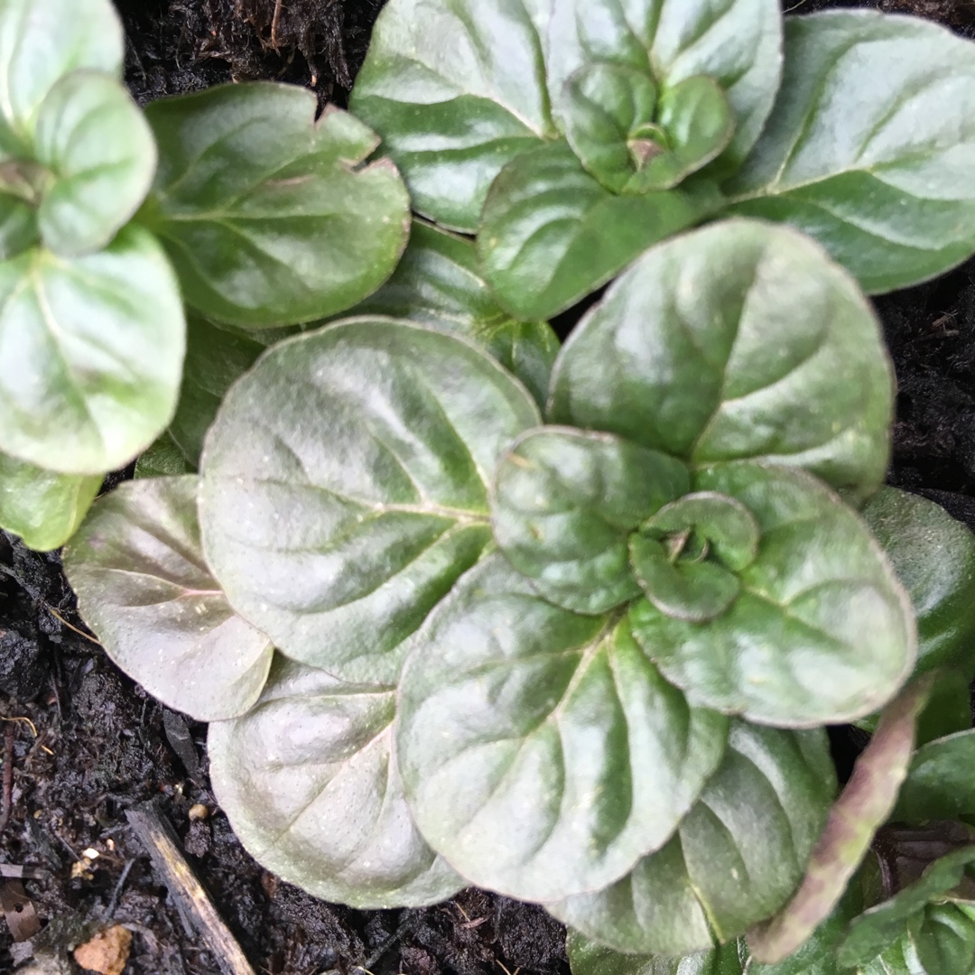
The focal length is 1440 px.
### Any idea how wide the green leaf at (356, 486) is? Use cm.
2.3 cm

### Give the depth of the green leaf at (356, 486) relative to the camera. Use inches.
3.7 in

